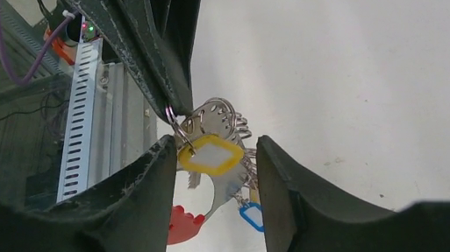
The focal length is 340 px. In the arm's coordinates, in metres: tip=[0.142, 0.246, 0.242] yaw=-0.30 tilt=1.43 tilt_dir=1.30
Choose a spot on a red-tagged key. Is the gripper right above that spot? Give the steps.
Red-tagged key: pixel (184, 226)
Going straight down, the gripper lands at: (229, 169)
Error right in the picture ~ -0.032 m
Error up in the picture ~ -0.020 m
Picture right, in the arm's axes = (cos(yaw), sin(yaw)) = (cos(-0.30), sin(-0.30)) = (0.955, -0.296)
Picture up, in the arm's axes = (-sin(yaw), cos(yaw)) = (0.296, 0.955)
Move = error right * picture right + error up * picture up = -0.032 * (0.955, -0.296) + (-0.020) * (0.296, 0.955) = (-0.036, -0.010) m
New position = tip + move = (0.142, 0.246) + (-0.036, -0.010) = (0.106, 0.236) m
Distance to move = sqrt((-0.036)**2 + (-0.010)**2) = 0.037 m
Lined up (within 0.02 m)? 0.037 >= 0.02, so no
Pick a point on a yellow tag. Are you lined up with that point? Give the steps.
Yellow tag: pixel (217, 154)
Going straight down, the gripper lands at: (229, 169)
Error right in the picture ~ -0.003 m
Error up in the picture ~ 0.004 m
Picture right, in the arm's axes = (cos(yaw), sin(yaw)) = (cos(-0.30), sin(-0.30)) = (0.955, -0.296)
Picture up, in the arm's axes = (-sin(yaw), cos(yaw)) = (0.296, 0.955)
Move = error right * picture right + error up * picture up = -0.003 * (0.955, -0.296) + 0.004 * (0.296, 0.955) = (-0.002, 0.005) m
New position = tip + move = (0.142, 0.246) + (-0.002, 0.005) = (0.140, 0.251) m
Distance to move = sqrt((-0.002)**2 + 0.005**2) = 0.005 m
Lined up (within 0.02 m)? 0.005 < 0.02, so yes
